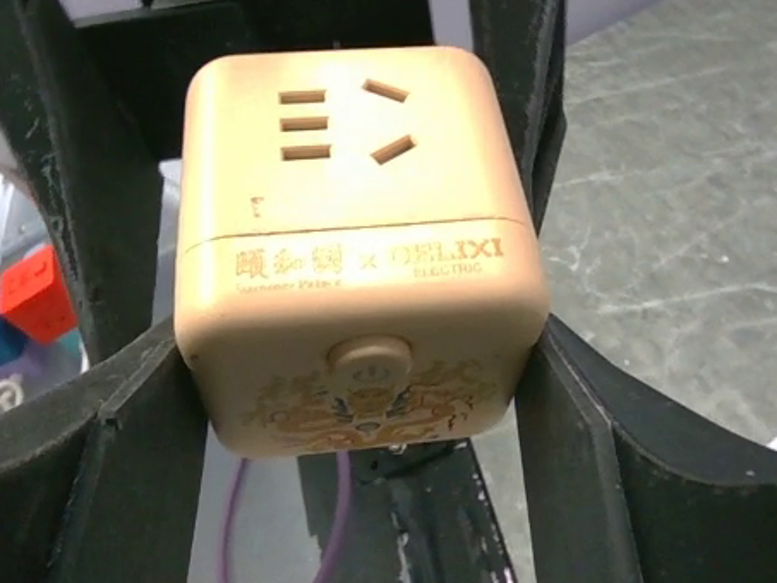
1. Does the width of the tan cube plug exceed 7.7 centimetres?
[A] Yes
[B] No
[B] No
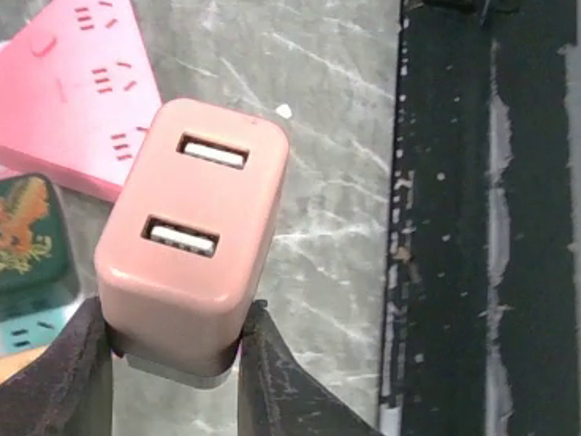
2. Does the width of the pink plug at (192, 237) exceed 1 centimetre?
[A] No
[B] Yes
[B] Yes
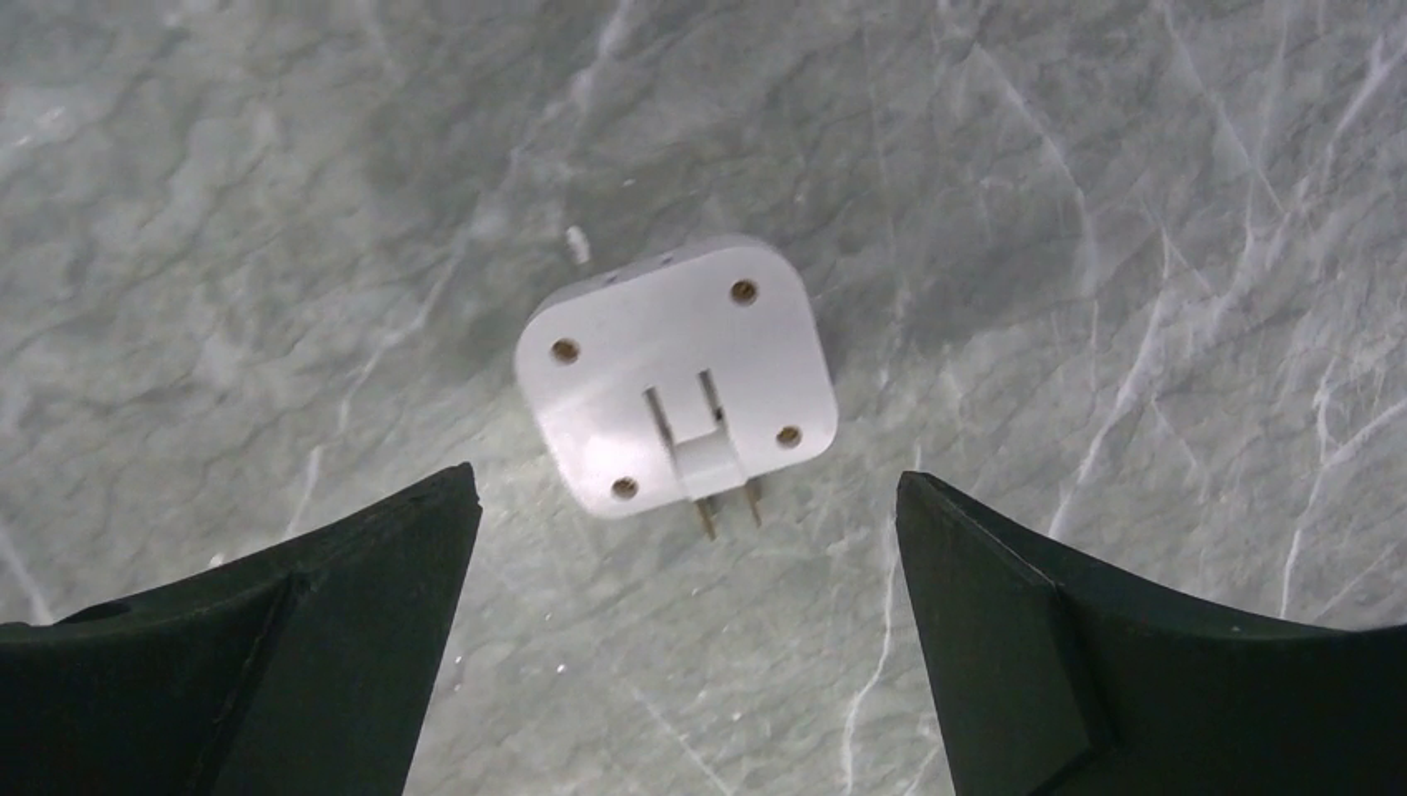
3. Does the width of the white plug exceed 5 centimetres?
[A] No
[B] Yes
[B] Yes
